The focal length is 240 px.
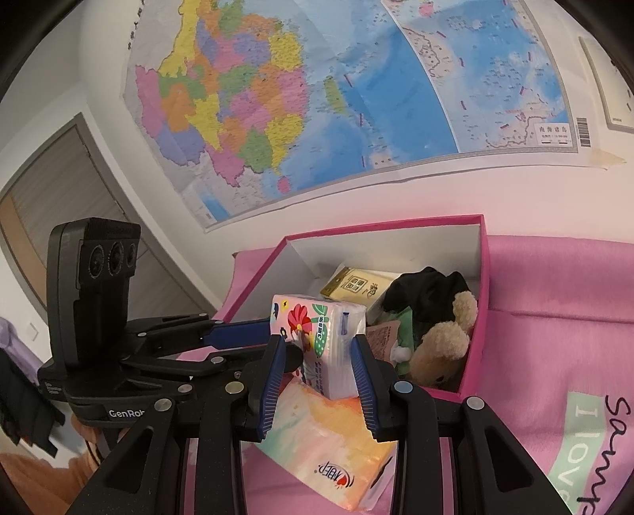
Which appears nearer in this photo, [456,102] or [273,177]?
[456,102]

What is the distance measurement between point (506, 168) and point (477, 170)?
3.2 cm

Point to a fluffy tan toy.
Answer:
(439, 345)

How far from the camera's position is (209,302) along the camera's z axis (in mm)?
1479

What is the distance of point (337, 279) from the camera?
293 mm

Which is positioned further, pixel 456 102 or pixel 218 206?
pixel 218 206

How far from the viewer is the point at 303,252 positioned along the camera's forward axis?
381 millimetres

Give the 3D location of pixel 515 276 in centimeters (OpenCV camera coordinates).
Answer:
(20.9, -0.2, 19.9)

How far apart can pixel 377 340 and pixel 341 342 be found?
0.108 m

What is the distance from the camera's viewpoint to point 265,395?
0.077 metres

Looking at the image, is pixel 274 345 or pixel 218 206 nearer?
pixel 274 345

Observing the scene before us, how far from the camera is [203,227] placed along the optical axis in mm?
742

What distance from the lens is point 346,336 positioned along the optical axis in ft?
0.391

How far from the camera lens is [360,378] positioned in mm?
95

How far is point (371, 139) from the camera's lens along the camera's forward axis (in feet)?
0.773

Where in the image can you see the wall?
(528,191)

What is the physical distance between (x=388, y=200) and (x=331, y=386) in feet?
0.799

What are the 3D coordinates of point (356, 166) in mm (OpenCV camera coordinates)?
(45, -137, 276)

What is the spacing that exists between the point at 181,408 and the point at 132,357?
0.067 m
